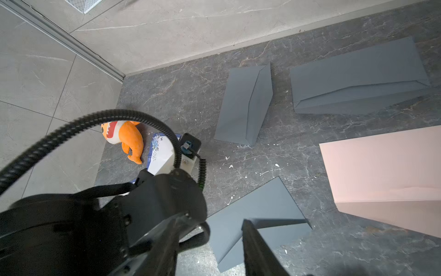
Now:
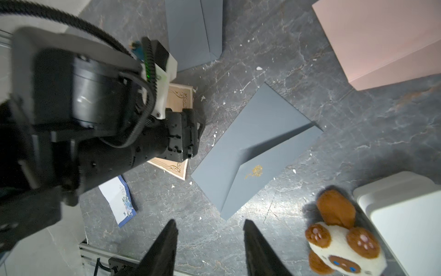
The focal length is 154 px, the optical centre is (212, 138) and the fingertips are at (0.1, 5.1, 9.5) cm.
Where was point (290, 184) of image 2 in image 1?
[280, 261]
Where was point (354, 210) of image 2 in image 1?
out of view
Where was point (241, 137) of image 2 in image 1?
[252, 208]
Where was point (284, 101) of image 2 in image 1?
[289, 195]
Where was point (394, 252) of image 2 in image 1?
out of view
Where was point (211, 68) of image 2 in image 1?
[244, 149]
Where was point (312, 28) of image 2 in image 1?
[316, 156]
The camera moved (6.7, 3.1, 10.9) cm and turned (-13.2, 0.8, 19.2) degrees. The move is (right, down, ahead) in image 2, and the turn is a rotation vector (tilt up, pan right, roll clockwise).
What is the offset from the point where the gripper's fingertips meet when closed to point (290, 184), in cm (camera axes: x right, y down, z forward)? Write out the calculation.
In image 1: (280, 261)
Lens distortion: small
Without the rotation = (280, 261) rotated by (13.2, -0.8, -19.2) degrees = (296, 187)
Shift in x = 296 − 290 = 6 px, too small to triangulate
Depth by eye ≈ 24.4 cm
Right of the camera ≈ 12.4 cm
Down from the camera ≈ 6.8 cm
From the fingertips = (right, down, depth) − fingertips = (12.4, 6.8, 24.4) − (0.1, 5.1, 9.5) = (12.3, 1.7, 14.9) cm
Between the fingers? no
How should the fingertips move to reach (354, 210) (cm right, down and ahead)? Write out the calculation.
In image 1: out of view, so can't triangulate
Depth by eye ≈ 19.7 cm
Right of the camera ≈ 18.2 cm
Down from the camera ≈ 8.6 cm
From the fingertips = (right, down, depth) − fingertips = (18.2, 8.6, 19.7) − (0.1, 5.1, 9.5) = (18.1, 3.5, 10.2) cm
Between the fingers? no
